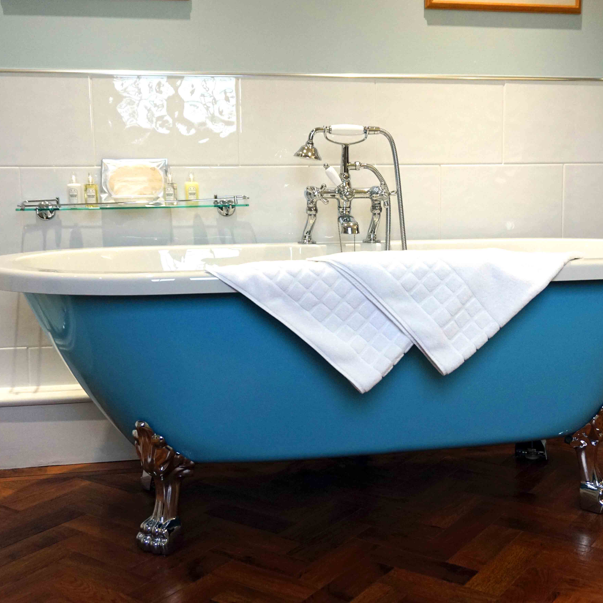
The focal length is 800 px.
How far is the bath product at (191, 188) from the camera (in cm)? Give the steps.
Edges: (191, 172), (193, 201)
Physical span ≈ 7.8 cm
Span in the image = √((193 − 191)² + (201 − 172)²) = 29 px
Distance from the camera = focal length × physical span / span in the image = 800 × 7.8 / 29 = 215.2 cm
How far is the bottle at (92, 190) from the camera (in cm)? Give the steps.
Edges: (90, 173), (92, 204)
Physical span ≈ 8.4 cm
Span in the image = √((92 − 90)² + (204 − 173)²) = 31 px
Distance from the camera = focal length × physical span / span in the image = 800 × 8.4 / 31 = 216.8 cm
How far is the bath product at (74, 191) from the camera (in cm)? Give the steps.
Edges: (74, 174), (75, 204)
Physical span ≈ 8.1 cm
Span in the image = √((75 − 74)² + (204 − 174)²) = 30 px
Distance from the camera = focal length × physical span / span in the image = 800 × 8.1 / 30 = 216.0 cm
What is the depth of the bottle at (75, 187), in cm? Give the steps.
Edges: (74, 174), (76, 204)
Physical span ≈ 8.0 cm
Span in the image = √((76 − 74)² + (204 − 174)²) = 30 px
Distance from the camera = focal length × physical span / span in the image = 800 × 8.0 / 30 = 213.3 cm
